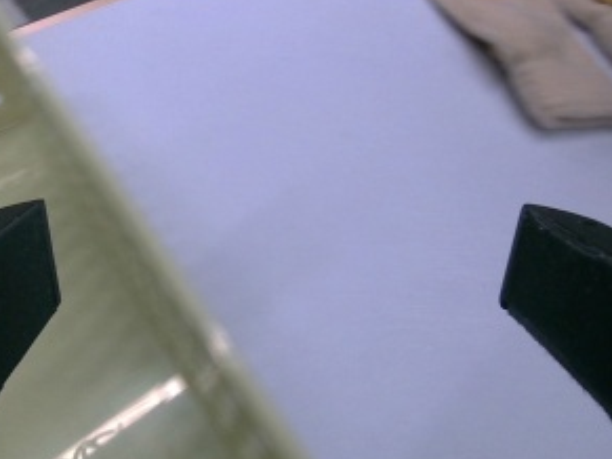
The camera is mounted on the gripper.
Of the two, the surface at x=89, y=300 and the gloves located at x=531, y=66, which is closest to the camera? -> The surface at x=89, y=300.
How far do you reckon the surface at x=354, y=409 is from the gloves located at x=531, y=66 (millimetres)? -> About 267 mm.
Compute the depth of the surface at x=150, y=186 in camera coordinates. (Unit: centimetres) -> About 25.9 cm.
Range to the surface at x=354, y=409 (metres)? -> About 0.214 m.
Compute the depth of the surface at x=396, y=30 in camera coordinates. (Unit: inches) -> About 14.9 in.
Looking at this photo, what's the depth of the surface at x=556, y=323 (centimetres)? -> About 7.6 cm.
